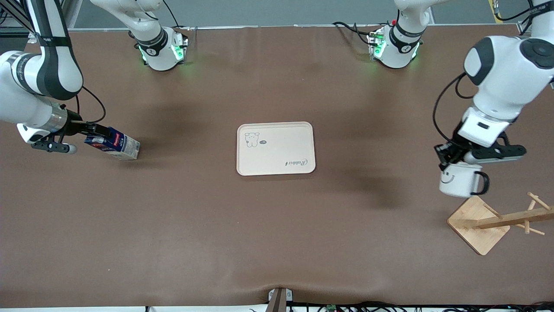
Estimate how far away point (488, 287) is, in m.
0.951
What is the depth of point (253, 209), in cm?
106.0
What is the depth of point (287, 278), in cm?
95.8
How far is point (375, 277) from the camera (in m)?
0.968
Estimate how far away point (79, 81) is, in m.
0.702
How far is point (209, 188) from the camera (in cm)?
109.3
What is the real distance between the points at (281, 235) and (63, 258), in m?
0.775
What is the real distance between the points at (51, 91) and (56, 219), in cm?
62.9
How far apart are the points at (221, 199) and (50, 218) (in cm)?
63.3
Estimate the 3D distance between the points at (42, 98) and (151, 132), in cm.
46.2
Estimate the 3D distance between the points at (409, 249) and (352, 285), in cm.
24.3
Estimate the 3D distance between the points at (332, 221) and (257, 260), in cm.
29.9
